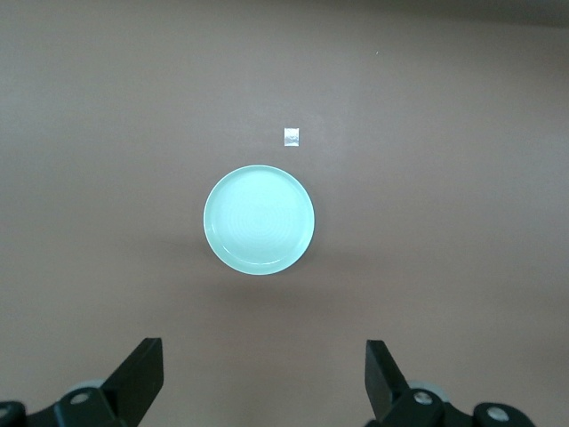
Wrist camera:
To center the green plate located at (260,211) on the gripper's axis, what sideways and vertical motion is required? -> left by 3.7 centimetres and up by 3.5 centimetres
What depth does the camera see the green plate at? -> 58.6 centimetres
